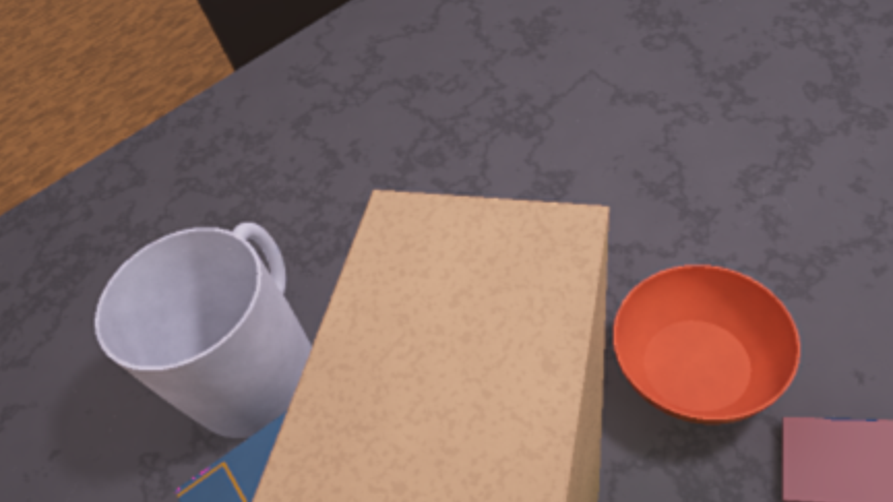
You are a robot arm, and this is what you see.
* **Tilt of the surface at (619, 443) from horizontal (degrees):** 0
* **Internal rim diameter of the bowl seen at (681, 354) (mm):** 102
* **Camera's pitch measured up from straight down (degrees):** 39
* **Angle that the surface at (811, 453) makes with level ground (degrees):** 18
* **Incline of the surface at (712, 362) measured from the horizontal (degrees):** 0
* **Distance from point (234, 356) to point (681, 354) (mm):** 271
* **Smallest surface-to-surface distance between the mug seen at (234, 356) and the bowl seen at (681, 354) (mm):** 199
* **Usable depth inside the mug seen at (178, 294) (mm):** 104
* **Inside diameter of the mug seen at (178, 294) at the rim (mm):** 94
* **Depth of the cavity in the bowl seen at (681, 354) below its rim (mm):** 34
